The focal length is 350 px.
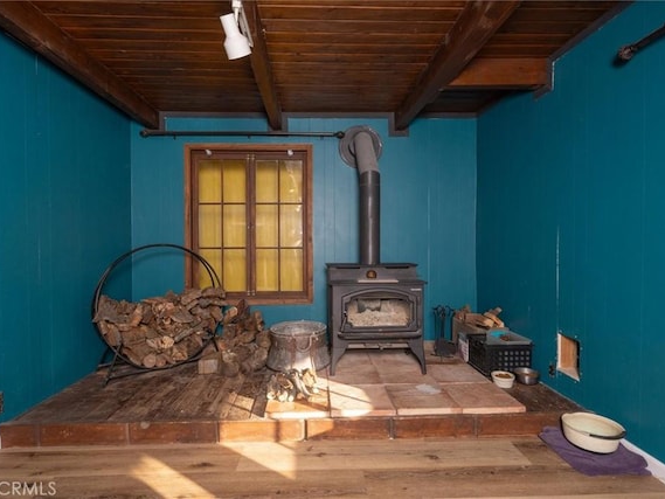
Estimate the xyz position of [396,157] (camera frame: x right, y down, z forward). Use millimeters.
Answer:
(659, -952, 3642)

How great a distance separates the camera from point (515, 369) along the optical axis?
2.68m

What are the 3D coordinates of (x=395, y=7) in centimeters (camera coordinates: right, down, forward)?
(35, -134, 196)

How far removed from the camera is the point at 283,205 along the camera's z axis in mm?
3684

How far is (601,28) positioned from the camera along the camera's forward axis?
7.05 ft

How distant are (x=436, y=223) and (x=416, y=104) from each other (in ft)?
4.03

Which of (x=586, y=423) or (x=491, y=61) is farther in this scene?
(x=491, y=61)

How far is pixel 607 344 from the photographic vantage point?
6.86ft

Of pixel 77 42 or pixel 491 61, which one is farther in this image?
pixel 491 61

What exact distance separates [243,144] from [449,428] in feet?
9.96

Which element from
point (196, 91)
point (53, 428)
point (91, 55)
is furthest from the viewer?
point (196, 91)

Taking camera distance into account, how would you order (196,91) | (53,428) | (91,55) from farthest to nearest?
1. (196,91)
2. (91,55)
3. (53,428)

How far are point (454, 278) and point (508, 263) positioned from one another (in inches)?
26.2

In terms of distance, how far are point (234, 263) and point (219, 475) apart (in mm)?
2199

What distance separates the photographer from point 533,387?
100 inches

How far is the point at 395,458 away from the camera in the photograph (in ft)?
6.34

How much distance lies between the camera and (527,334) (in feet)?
9.31

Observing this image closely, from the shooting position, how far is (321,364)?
2764 mm

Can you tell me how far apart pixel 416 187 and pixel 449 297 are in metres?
1.19

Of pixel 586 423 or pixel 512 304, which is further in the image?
pixel 512 304

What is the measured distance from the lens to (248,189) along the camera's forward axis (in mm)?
3657

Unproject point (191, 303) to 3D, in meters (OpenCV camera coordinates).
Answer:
(-1.24, 0.47, 3.03)

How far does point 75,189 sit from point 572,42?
3.66m
